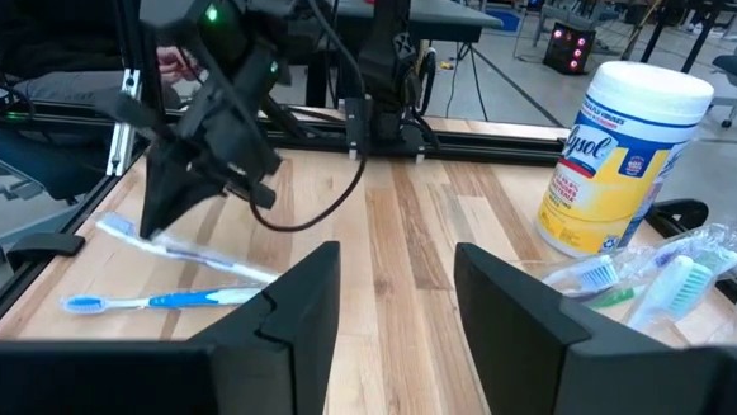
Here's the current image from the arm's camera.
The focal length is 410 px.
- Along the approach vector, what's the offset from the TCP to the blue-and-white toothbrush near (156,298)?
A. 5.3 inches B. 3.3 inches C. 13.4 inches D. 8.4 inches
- D
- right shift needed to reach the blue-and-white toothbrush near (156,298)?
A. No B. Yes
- A
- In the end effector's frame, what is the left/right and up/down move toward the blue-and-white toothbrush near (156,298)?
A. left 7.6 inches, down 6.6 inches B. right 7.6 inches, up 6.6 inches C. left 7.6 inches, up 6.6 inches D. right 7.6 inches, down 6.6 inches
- A
